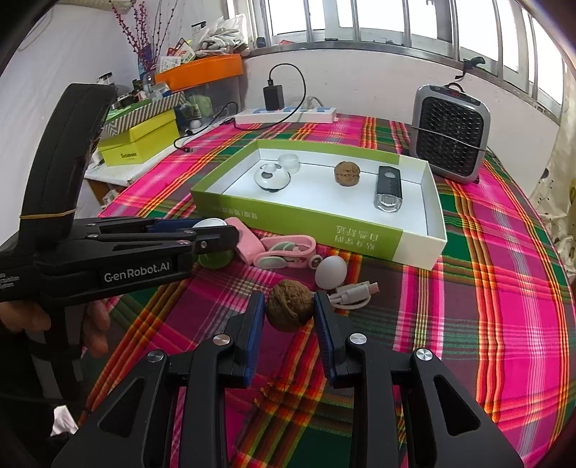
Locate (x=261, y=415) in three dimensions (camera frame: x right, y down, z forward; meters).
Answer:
(-0.014, 0.102, 0.100)

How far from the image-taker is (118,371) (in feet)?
0.375

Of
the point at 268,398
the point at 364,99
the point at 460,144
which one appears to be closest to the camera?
the point at 268,398

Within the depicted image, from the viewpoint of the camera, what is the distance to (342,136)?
14.92 inches

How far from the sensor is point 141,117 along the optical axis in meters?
0.374

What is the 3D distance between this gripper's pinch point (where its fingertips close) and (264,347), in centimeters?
3.6

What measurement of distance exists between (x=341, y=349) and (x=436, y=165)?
0.298 metres

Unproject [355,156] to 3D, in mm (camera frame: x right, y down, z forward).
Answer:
(88, -108, 258)

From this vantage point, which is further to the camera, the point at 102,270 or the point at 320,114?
the point at 320,114

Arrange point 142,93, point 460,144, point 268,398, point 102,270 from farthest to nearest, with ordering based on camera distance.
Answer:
point 142,93
point 460,144
point 268,398
point 102,270

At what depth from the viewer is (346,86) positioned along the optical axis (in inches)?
19.35

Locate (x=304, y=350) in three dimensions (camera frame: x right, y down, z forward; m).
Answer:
(0.011, 0.069, 0.129)

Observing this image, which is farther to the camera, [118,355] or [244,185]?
[244,185]

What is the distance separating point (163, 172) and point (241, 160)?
18.5cm

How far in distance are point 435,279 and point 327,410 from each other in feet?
0.428

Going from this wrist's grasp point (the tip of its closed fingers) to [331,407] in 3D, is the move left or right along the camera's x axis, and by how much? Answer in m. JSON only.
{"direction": "right", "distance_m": 0.025}

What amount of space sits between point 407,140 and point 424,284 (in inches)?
13.55

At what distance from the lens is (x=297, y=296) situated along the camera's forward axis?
114mm

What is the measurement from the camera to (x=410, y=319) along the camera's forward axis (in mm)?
133

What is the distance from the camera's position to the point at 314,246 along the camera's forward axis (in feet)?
0.551

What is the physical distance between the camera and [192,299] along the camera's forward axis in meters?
0.163

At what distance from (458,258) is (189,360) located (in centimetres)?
22.0

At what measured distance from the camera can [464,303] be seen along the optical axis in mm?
130

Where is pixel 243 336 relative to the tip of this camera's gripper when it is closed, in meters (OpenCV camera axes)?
(-0.018, 0.001, -0.048)

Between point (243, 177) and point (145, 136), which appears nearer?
point (243, 177)

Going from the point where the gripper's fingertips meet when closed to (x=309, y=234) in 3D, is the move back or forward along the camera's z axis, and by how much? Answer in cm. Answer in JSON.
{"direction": "forward", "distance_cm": 5.5}

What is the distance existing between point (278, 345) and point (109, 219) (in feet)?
0.537
